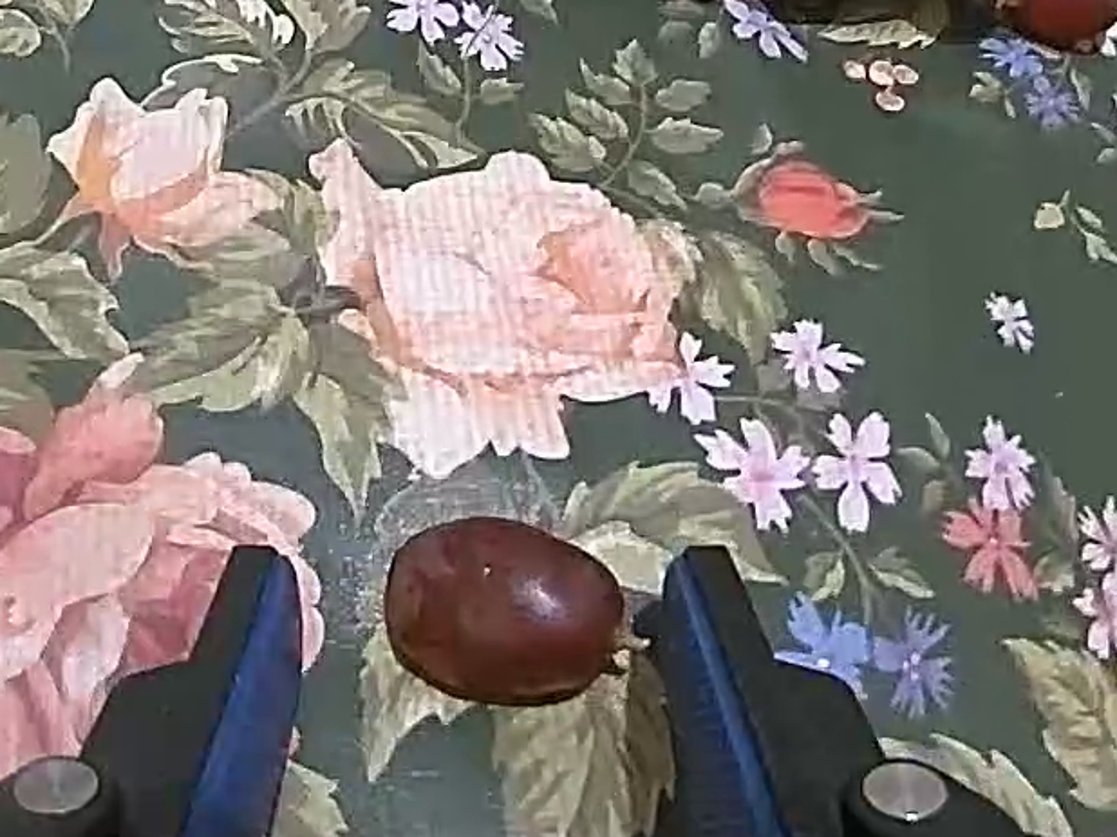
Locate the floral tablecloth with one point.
(53, 71)

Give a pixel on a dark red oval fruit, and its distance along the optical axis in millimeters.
(506, 619), 120 mm

